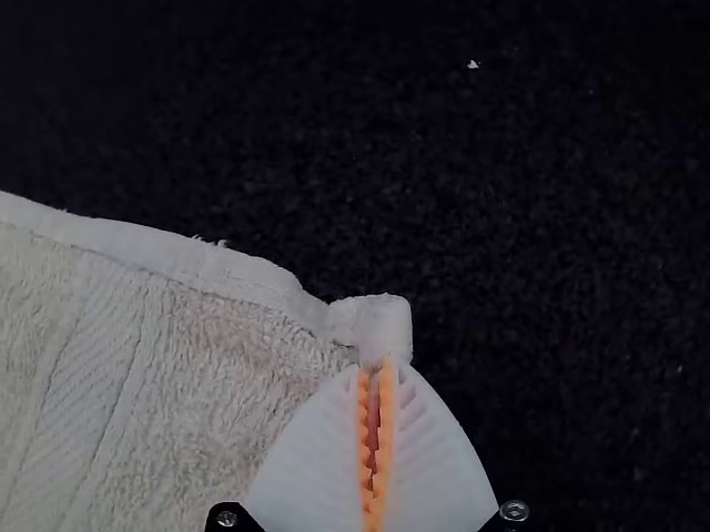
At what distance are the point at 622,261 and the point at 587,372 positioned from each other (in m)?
0.026

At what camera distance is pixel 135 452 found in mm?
119

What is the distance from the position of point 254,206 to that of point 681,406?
104 mm

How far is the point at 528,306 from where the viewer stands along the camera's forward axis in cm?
12.0

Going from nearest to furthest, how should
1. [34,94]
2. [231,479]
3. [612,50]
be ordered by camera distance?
[231,479] < [612,50] < [34,94]

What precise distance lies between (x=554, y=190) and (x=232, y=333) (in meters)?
0.075

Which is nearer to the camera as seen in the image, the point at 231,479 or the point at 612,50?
the point at 231,479

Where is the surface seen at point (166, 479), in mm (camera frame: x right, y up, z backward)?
(-41, -42, -117)

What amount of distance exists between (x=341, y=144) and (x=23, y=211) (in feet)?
0.289

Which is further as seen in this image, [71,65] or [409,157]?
[71,65]

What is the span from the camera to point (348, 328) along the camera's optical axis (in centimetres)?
12.2

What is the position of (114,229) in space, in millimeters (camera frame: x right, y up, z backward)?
(-60, 11, -136)

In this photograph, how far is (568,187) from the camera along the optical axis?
128 mm

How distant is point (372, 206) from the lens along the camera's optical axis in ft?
0.432

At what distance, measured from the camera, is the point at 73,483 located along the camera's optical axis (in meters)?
0.118

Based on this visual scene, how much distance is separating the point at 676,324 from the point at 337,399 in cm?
7.3

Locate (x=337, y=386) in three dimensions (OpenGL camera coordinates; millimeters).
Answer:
(-5, -21, -116)

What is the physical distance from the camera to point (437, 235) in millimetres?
128

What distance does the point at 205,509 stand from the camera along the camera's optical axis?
4.50 inches

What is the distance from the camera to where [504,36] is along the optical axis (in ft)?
0.470

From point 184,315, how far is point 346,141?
0.053 m

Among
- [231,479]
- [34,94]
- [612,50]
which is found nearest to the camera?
[231,479]
